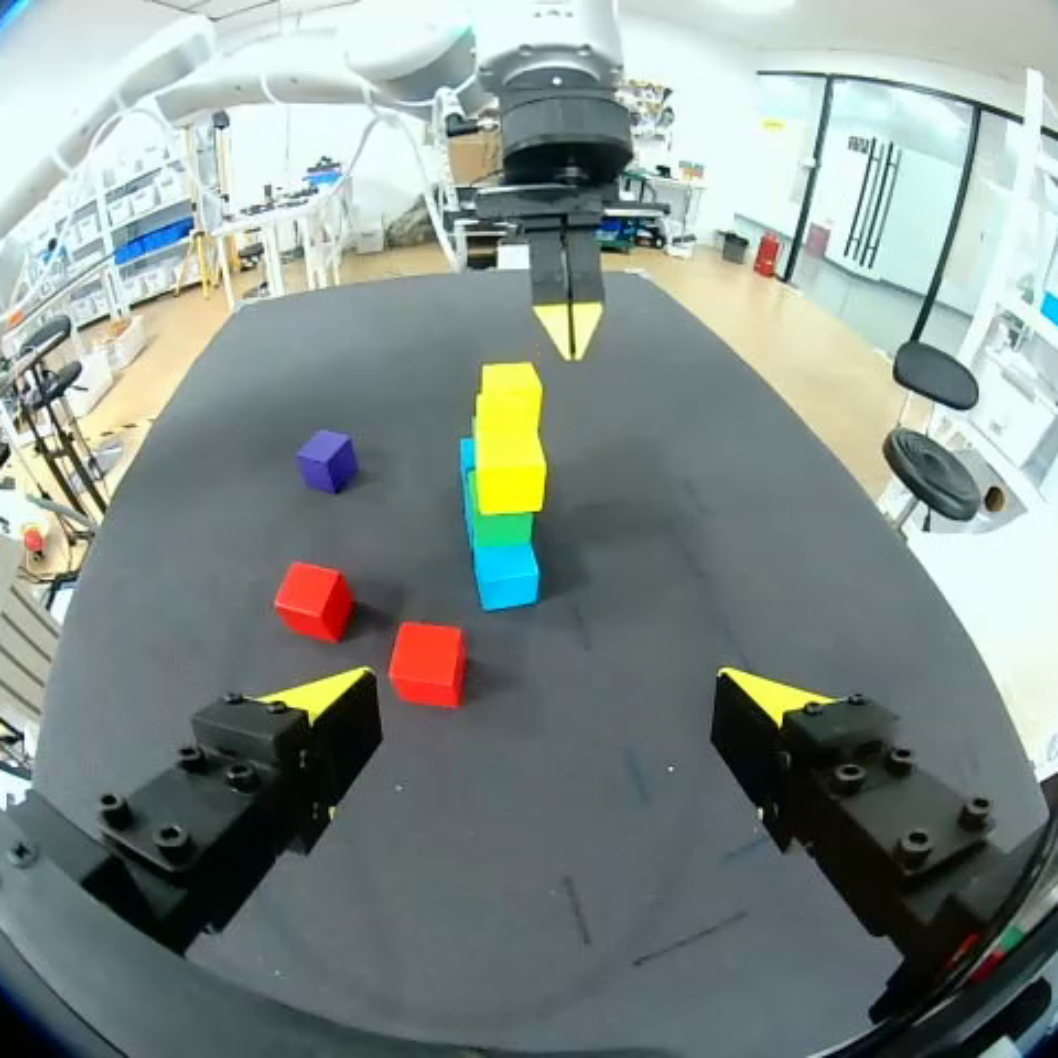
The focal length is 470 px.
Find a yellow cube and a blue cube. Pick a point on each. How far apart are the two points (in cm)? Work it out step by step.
Yellow cube: at (512, 472), depth ~ 20.6 cm
Blue cube: at (508, 571), depth ~ 23.9 cm
Difference in the image plane ~ 4.9 cm
Depth difference = 23.9 - 20.6 = 3.3 cm
Distance = sqrt(difference in the image plane**2 + depth difference**2) = sqrt(4.9**2 + 3.3**2) = 5.9 cm
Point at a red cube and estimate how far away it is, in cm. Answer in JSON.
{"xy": [428, 655], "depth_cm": 19.8}
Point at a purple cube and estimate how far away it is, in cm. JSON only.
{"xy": [325, 461], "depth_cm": 28.2}
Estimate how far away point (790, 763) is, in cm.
6.6
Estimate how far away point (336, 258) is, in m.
2.473
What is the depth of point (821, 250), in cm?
334.0
